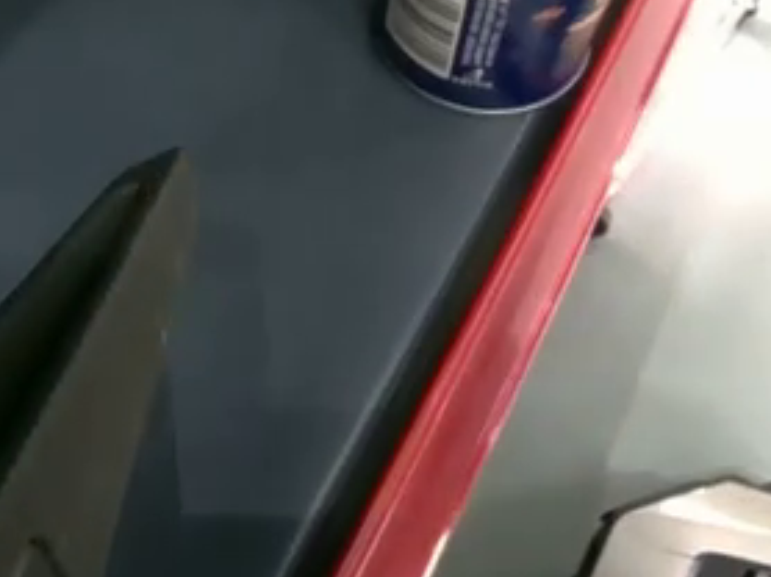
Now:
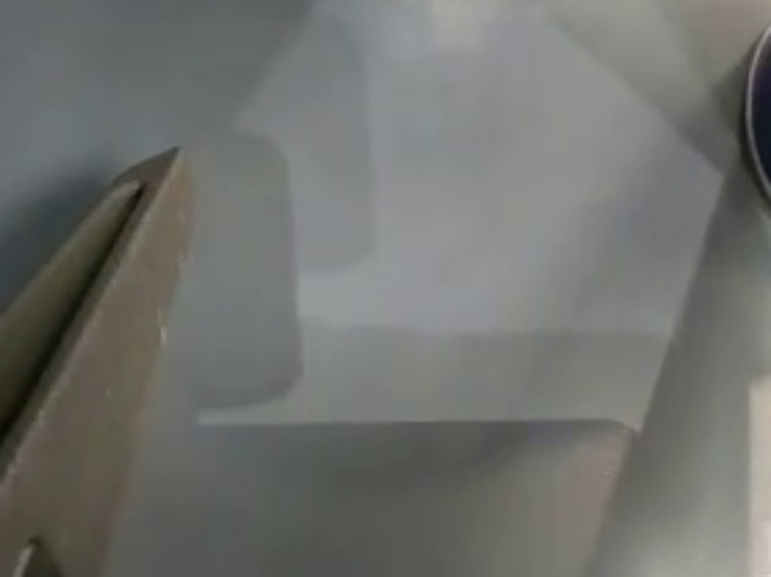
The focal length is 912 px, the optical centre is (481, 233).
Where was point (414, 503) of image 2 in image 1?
[187, 142]
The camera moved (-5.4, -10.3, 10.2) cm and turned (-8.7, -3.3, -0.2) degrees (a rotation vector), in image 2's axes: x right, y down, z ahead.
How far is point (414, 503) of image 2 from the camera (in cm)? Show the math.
In image 1: (187, 142)
Lens distortion: small
With the camera's turn undone = (187, 142) rotated by (8.7, 3.3, 0.2) degrees = (238, 1)
Shift in y = 1 - 503 = -502 px
Pixels from centre = 1 - 233 = -232 px
Depth = (focal length * move down - pixels from centre * move ahead) / shift = (912 * (-10.3) - (-232) * 10.2) / (-502) = (-9393.6 - (-2366.4)) / (-502) = -7027.2 / (-502) = 14.0 cm
